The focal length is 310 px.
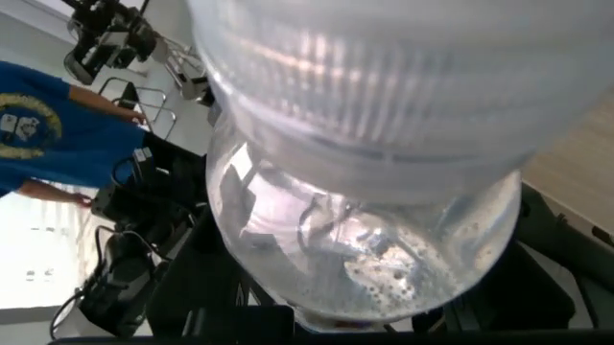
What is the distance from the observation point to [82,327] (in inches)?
21.58

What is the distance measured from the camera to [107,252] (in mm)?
545

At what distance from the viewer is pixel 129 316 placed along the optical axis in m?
0.592

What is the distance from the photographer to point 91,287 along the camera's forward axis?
1.809 ft

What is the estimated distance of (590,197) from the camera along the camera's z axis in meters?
0.452

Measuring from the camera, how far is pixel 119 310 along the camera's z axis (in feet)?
1.896

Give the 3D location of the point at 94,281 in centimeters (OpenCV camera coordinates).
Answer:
(-37.3, 19.6, 55.1)

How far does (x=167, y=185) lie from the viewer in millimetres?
563

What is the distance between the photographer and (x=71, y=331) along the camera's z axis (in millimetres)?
542

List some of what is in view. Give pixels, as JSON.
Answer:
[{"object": "bottle", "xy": [365, 182]}]
